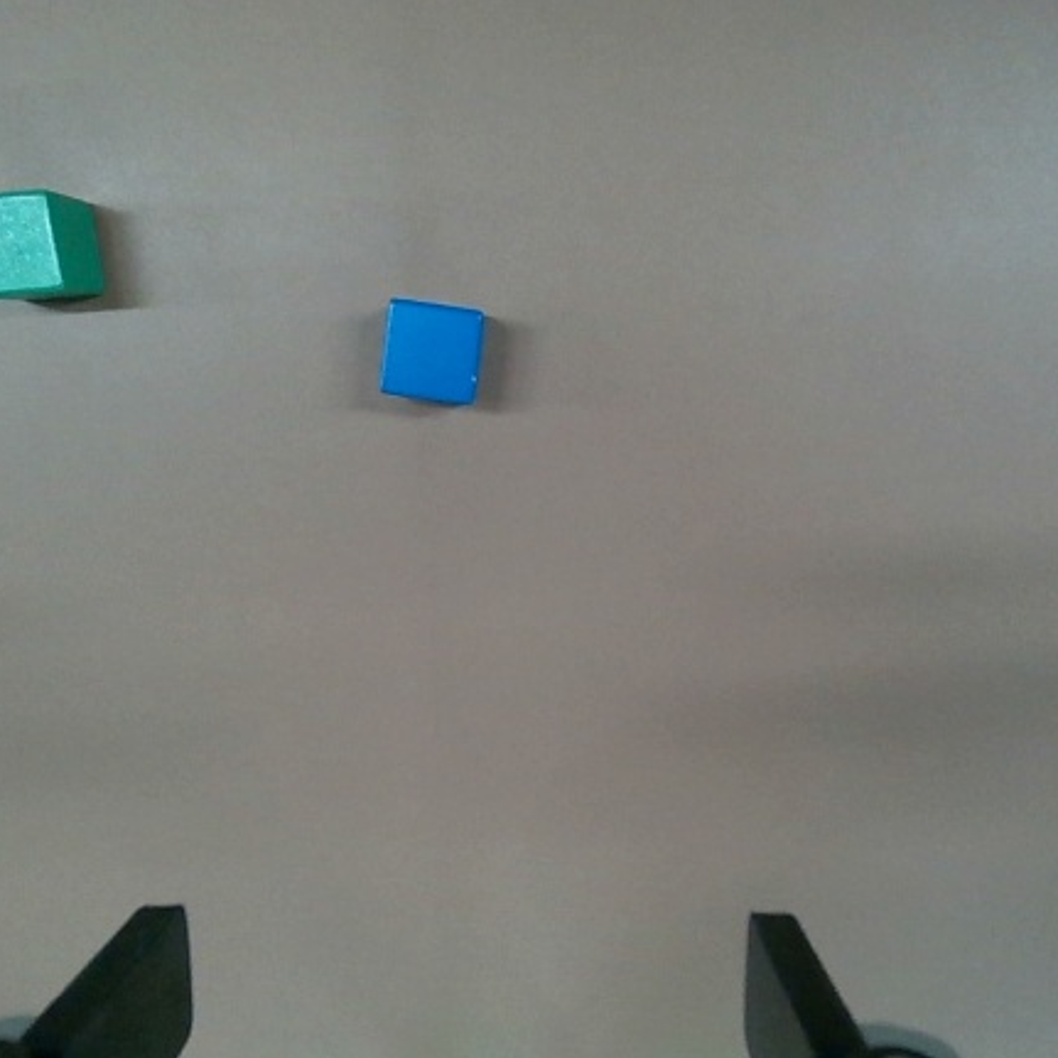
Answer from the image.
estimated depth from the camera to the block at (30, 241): 49 centimeters
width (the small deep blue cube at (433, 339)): 5 centimeters
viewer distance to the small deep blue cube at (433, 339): 50 centimeters
